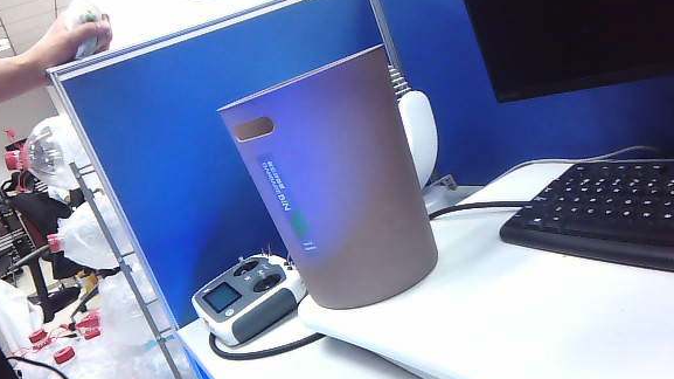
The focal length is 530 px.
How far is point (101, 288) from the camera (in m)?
1.805
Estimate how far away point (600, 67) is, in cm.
54.1
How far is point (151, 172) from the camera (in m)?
0.842
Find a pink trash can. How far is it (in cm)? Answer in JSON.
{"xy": [329, 184], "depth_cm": 53.9}
